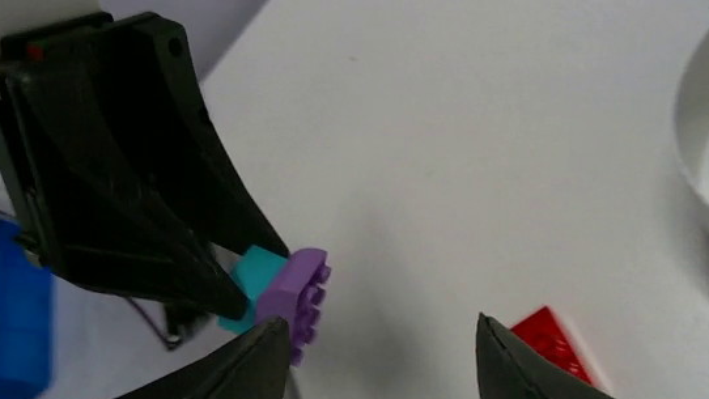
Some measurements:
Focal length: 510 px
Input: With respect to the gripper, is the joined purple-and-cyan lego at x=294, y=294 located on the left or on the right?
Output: Left.
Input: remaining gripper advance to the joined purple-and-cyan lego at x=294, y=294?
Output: 5.1 cm.
